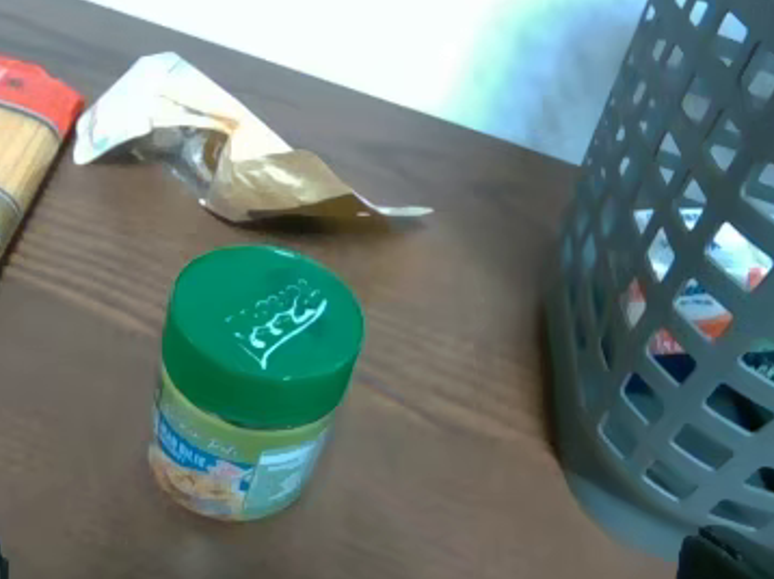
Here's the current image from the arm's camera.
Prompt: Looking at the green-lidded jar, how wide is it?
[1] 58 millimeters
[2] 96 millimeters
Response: [1]

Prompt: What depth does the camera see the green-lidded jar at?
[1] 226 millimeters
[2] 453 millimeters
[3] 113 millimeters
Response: [1]

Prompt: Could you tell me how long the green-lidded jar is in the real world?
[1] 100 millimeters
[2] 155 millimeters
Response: [1]

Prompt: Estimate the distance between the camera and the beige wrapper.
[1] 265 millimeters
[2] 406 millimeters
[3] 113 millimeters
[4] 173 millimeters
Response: [2]

